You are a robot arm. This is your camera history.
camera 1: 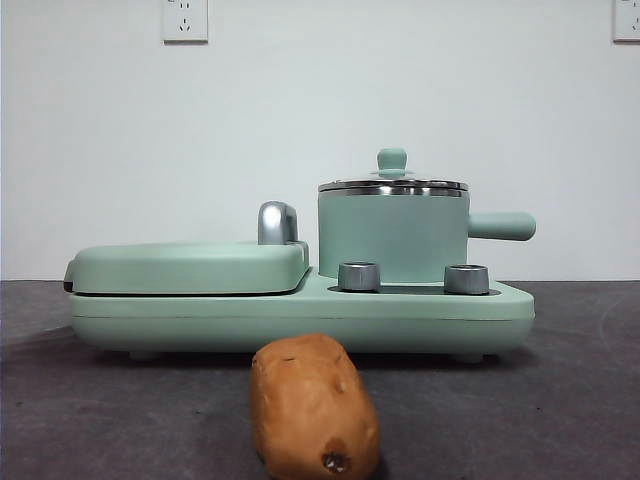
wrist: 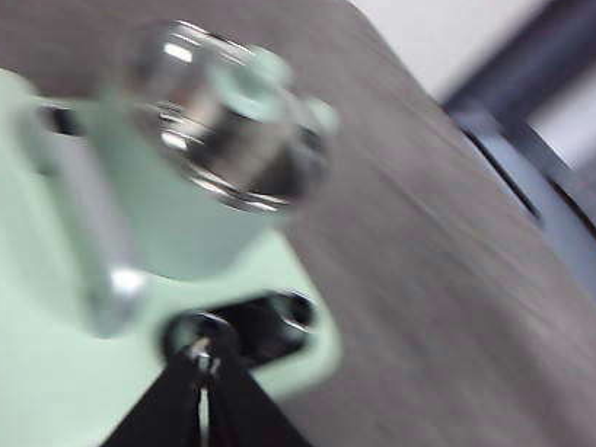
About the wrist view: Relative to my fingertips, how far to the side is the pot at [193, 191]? Close to 0.007 metres left.
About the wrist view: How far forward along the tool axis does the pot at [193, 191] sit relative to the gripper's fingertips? Roughly 0.248 metres ahead of the tips.
